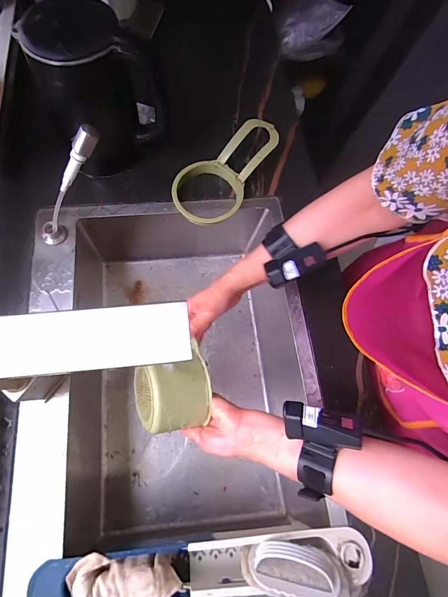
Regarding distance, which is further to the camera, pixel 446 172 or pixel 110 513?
pixel 110 513

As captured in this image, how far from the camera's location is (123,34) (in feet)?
1.220

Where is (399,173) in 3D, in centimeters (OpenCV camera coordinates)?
(17.0, -12.9, 32.9)

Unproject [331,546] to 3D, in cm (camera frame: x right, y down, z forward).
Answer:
(13.3, 32.1, 46.2)

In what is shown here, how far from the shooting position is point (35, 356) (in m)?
0.141

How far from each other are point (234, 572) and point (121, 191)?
0.630m

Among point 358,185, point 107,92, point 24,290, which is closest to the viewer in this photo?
point 358,185

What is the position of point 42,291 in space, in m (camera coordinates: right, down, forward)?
(-0.306, -0.015, 0.486)

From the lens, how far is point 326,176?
114.8 cm

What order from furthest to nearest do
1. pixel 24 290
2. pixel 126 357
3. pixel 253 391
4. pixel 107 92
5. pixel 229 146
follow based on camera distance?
pixel 253 391 → pixel 229 146 → pixel 24 290 → pixel 107 92 → pixel 126 357

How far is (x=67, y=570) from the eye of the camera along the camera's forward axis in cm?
40.1

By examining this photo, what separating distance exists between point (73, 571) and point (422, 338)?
1.719 feet

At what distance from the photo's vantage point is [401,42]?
2.589ft

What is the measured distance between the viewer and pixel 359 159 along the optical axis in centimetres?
108.8

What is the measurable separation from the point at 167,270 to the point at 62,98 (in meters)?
0.405

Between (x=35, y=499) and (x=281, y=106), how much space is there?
1.265 metres

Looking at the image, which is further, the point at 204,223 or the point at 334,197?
the point at 204,223

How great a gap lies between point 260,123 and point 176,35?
1.195 ft

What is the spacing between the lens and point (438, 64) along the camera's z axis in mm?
849

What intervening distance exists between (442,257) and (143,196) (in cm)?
50.4

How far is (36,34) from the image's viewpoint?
0.344 meters

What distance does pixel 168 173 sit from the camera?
595mm
